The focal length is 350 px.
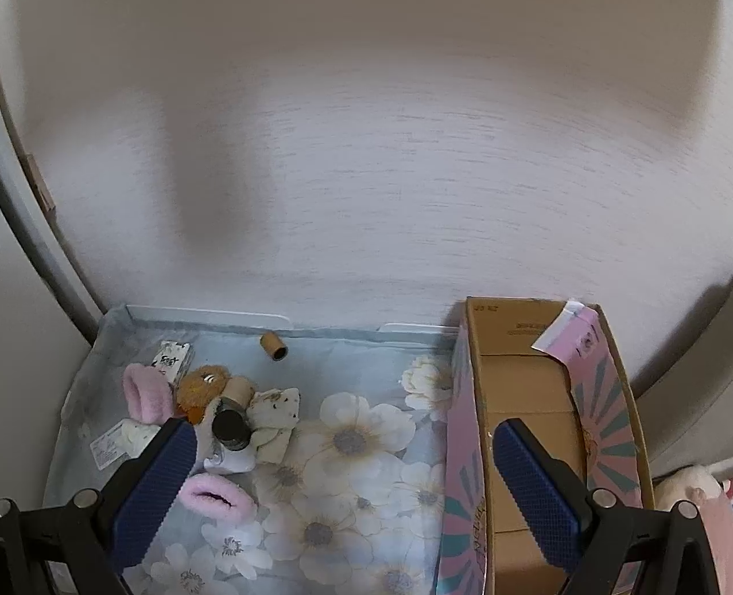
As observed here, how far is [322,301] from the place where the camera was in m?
0.363

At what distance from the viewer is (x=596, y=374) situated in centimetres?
33.4

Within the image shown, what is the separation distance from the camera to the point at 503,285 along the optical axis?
35.1 cm

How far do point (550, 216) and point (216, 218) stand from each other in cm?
30.8

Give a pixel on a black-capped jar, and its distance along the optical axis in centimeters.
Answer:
(232, 430), 30.7 centimeters

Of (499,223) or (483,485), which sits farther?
(499,223)

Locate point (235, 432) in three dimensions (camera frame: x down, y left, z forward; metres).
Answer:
(0.130, 0.126, 0.307)

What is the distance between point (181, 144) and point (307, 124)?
114 mm

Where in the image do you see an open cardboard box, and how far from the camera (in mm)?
[532,390], 371 mm

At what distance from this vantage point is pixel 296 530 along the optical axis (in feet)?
0.884

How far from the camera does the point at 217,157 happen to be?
10.04 inches

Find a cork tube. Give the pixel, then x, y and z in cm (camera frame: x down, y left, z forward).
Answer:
[274, 345], at (5.6, 10.6, 39.6)

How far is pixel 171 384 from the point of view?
365mm

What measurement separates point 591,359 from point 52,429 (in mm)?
669

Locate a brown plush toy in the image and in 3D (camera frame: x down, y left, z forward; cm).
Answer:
(202, 386), at (9.5, 17.8, 34.4)

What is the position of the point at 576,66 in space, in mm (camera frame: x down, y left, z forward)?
(-175, -159, 185)

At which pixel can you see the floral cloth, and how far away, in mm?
[342,504], 292 mm

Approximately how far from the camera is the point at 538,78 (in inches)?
7.79

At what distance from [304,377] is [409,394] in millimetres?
118

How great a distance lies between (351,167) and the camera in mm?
253

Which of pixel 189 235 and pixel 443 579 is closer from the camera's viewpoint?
pixel 443 579

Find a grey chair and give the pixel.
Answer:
(714, 367)
